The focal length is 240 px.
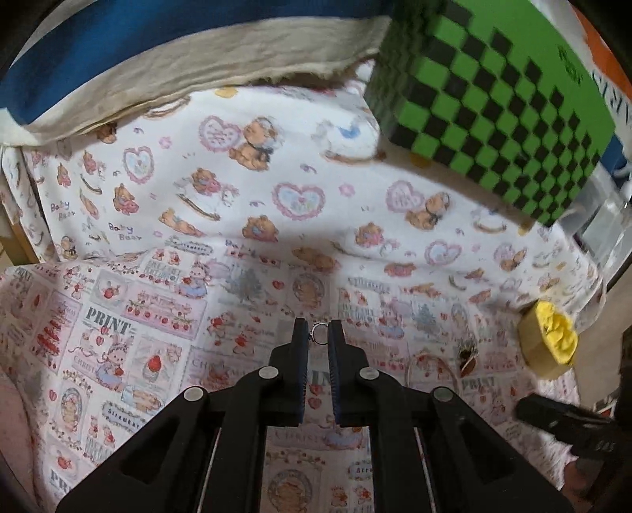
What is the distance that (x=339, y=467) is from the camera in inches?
4.55

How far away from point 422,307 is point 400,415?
0.185m

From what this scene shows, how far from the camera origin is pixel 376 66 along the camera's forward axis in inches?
6.28

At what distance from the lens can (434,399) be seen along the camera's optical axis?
6.9cm

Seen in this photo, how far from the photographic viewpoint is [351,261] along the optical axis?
0.714 feet

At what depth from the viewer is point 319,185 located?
0.510ft

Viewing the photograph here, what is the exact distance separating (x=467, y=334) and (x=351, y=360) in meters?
0.201

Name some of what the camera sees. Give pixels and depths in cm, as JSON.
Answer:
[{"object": "printed cloth", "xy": [158, 315], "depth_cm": 15.8}]

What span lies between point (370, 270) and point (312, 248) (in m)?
0.064

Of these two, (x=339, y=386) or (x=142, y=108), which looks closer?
(x=339, y=386)

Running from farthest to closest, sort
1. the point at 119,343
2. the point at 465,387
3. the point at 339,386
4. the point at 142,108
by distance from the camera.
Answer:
the point at 465,387
the point at 119,343
the point at 142,108
the point at 339,386

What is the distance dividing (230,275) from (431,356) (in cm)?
19.5

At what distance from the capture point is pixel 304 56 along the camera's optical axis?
11.8cm

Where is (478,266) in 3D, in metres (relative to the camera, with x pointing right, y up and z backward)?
(0.164, -0.003, -0.203)

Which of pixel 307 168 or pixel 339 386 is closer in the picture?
pixel 339 386

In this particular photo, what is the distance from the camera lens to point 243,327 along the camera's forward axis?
0.558 ft

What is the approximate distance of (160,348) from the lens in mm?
142

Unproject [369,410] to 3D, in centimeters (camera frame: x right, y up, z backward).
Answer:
(1.9, -5.2, -7.3)
